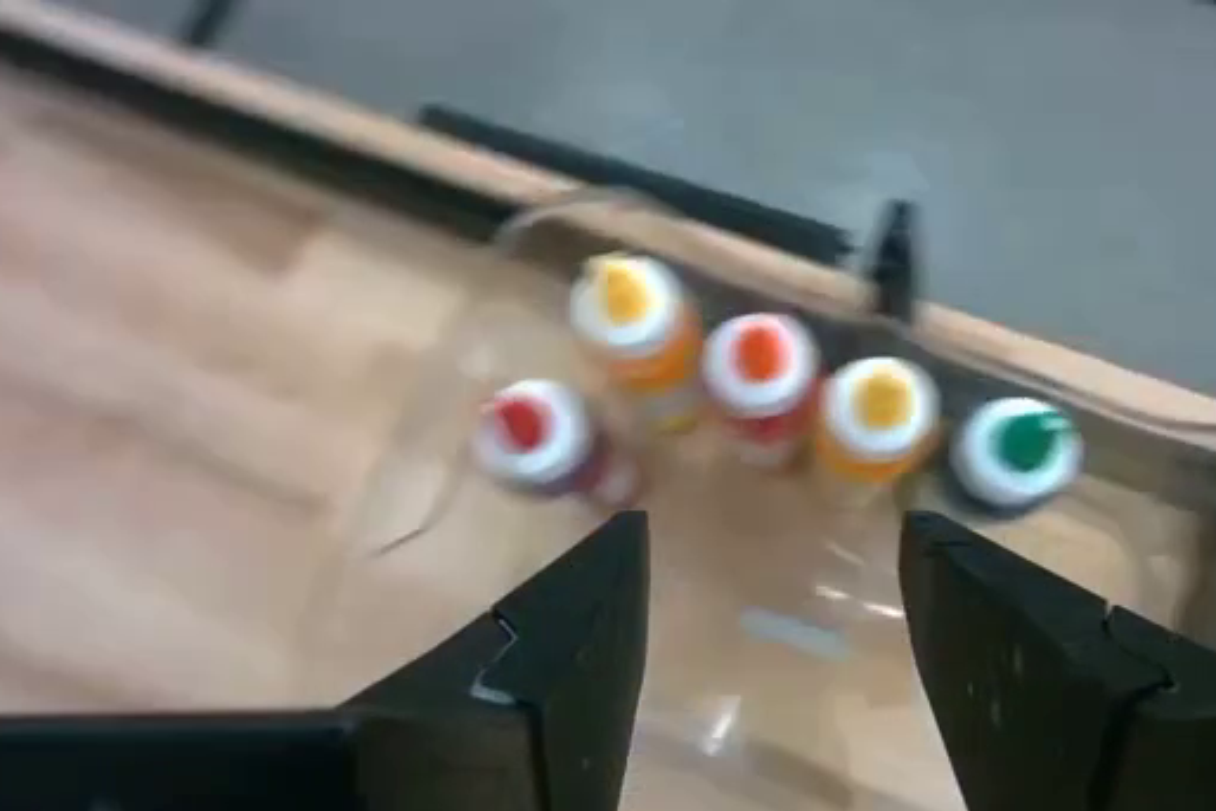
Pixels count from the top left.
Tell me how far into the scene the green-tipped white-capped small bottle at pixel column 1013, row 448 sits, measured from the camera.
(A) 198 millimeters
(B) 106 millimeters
(A) 198 millimeters
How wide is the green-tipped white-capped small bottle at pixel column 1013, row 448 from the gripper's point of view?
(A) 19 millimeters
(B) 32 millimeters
(B) 32 millimeters
